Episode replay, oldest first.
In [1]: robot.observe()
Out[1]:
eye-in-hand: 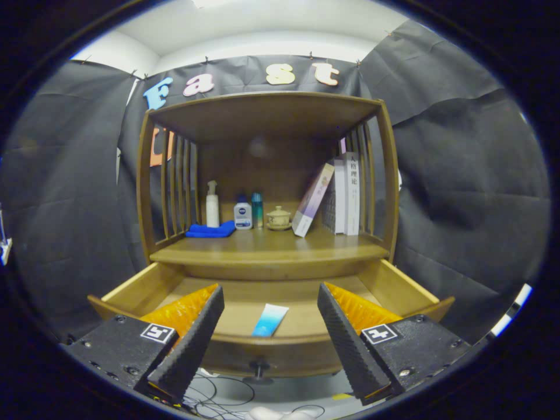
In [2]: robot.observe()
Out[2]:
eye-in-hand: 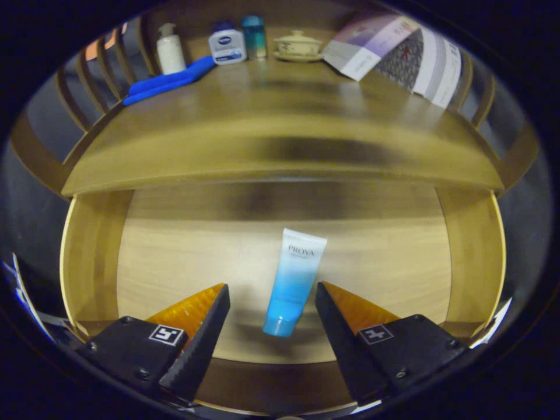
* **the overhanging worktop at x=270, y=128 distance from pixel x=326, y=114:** 4.9 cm
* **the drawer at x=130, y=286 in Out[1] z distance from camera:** 22.9 cm
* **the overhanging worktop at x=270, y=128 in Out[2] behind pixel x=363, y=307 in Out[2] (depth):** 2.5 cm
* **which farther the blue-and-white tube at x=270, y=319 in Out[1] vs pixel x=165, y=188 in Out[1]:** pixel x=165, y=188 in Out[1]
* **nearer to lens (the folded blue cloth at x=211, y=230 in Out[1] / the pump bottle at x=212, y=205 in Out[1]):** the folded blue cloth
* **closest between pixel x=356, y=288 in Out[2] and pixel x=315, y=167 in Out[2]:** pixel x=315, y=167 in Out[2]
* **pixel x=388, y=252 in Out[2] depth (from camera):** 18.0 cm
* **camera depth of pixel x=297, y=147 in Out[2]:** 10.7 cm
